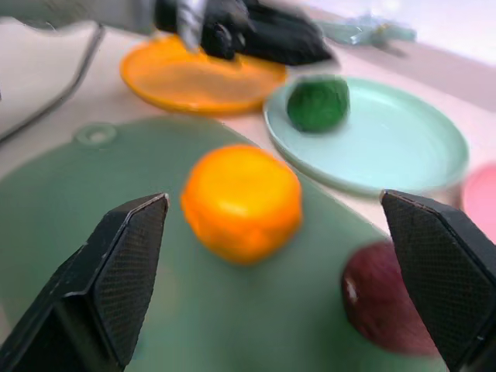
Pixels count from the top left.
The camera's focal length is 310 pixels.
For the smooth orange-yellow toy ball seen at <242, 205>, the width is 7.2 cm.
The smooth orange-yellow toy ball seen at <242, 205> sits 16.4 cm from the camera.
